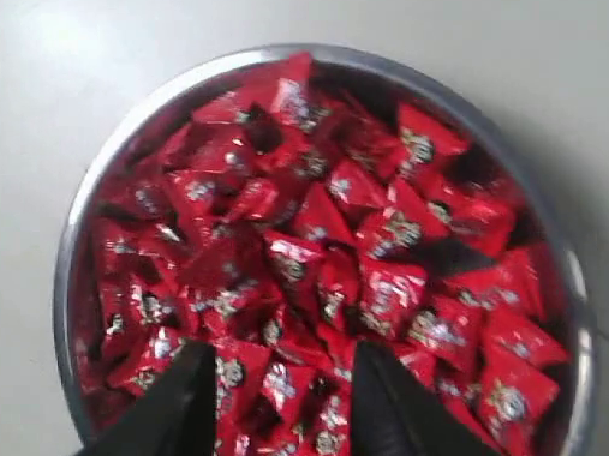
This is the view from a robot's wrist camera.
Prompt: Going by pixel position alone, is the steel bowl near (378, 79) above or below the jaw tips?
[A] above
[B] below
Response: A

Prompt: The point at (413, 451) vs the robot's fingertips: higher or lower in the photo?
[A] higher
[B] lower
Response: B

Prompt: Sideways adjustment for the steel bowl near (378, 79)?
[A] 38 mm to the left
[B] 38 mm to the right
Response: B

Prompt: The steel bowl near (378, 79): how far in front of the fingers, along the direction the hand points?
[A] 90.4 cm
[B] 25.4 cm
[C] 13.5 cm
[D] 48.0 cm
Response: C

